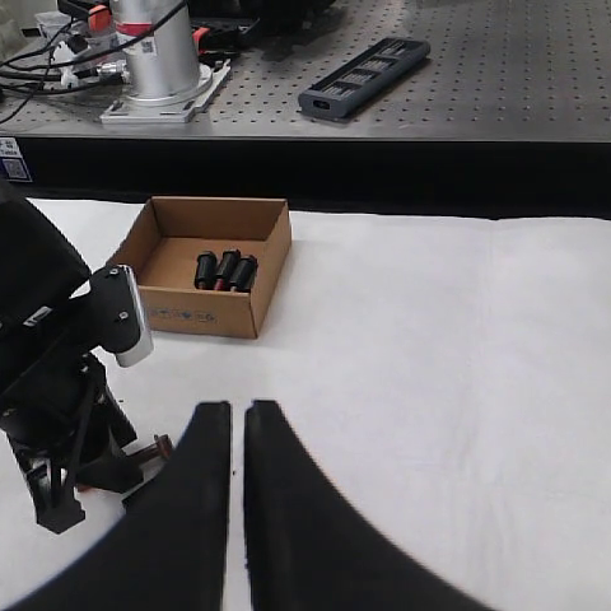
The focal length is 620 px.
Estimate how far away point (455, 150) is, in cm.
64.0
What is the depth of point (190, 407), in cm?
48.7
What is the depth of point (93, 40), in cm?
89.1
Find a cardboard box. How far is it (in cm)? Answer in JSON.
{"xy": [204, 313], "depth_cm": 52.9}
